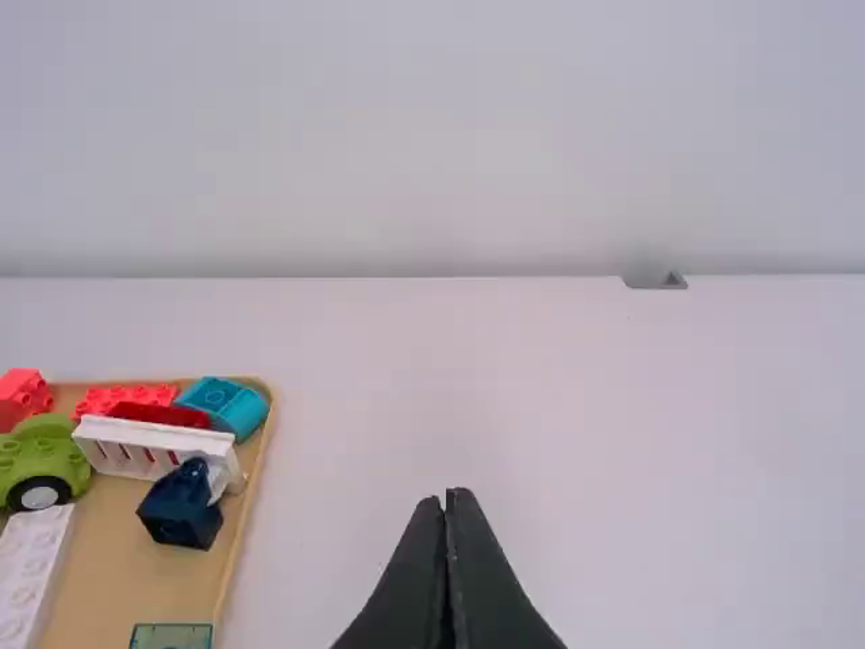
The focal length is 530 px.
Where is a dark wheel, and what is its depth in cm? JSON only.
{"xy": [41, 492], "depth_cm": 29.9}
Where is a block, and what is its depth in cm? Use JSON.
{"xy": [235, 409], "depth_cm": 35.8}
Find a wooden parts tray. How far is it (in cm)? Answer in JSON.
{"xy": [122, 580], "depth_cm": 27.5}
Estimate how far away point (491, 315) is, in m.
0.505
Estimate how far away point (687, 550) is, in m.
0.297
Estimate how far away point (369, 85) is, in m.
0.490
